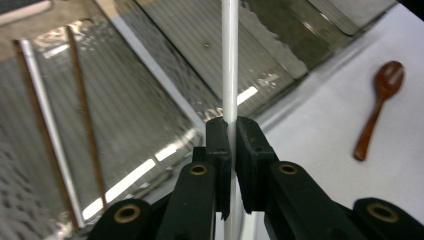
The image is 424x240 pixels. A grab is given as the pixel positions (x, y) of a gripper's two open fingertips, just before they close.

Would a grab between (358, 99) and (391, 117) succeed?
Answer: Yes

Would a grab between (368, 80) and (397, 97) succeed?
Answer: Yes

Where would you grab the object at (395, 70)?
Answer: [[365, 103], [384, 115]]

